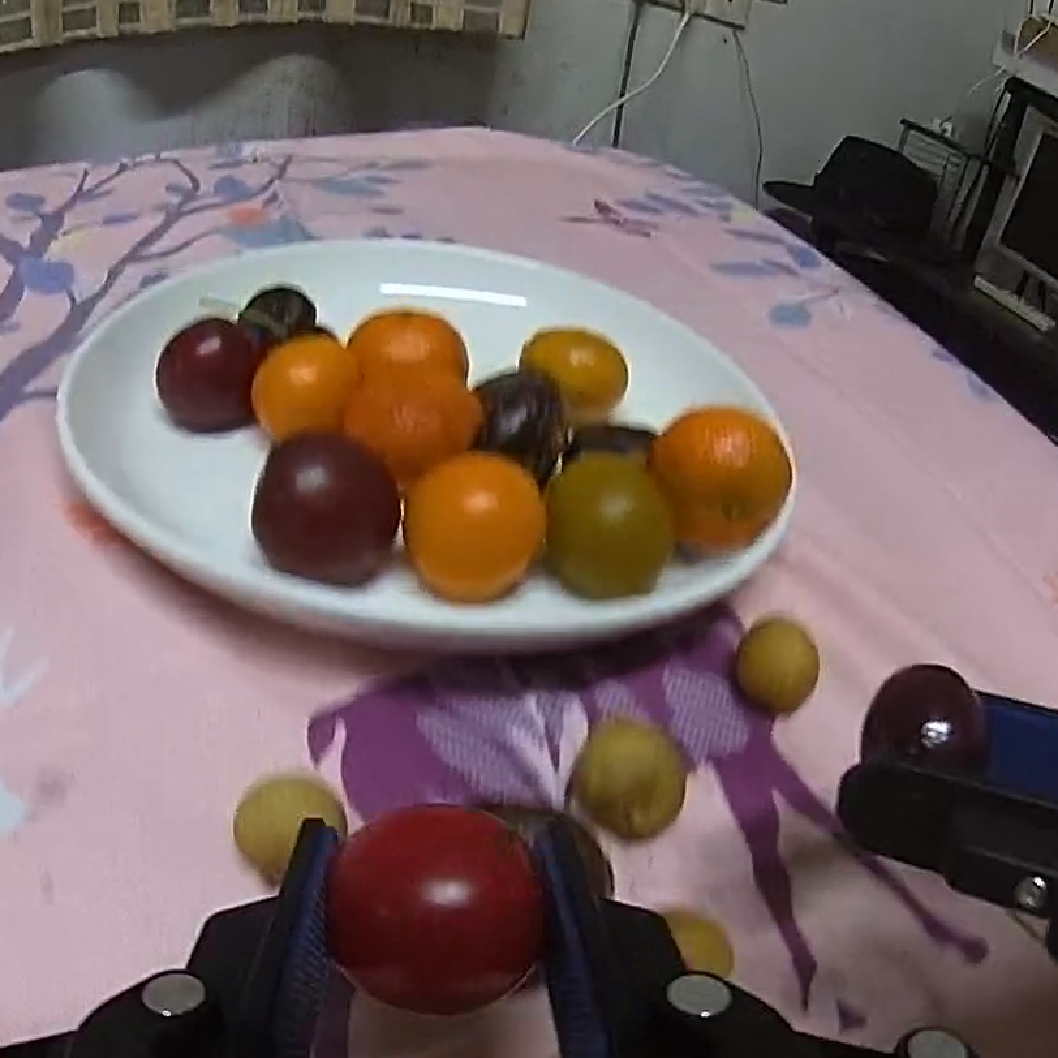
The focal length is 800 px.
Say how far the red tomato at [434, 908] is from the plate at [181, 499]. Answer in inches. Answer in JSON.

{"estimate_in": 7.2}

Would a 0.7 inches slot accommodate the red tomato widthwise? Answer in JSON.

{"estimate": false}

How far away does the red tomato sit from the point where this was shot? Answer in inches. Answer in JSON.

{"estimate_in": 3.9}

